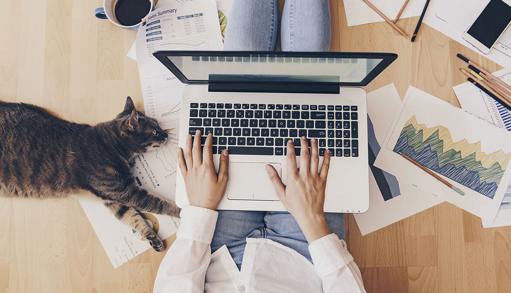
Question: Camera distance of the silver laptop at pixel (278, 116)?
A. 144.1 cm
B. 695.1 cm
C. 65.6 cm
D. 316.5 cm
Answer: C. 65.6 cm

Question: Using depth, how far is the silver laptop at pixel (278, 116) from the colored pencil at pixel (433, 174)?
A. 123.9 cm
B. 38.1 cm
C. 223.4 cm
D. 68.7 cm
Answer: B. 38.1 cm

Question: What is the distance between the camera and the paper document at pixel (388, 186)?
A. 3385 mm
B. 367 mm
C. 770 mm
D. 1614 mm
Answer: C. 770 mm

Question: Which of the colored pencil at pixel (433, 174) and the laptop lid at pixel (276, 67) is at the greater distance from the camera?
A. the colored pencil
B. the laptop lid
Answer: A. the colored pencil

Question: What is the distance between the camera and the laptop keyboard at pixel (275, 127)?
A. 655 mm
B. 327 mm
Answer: A. 655 mm

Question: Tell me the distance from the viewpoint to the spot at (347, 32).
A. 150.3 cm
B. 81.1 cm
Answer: B. 81.1 cm

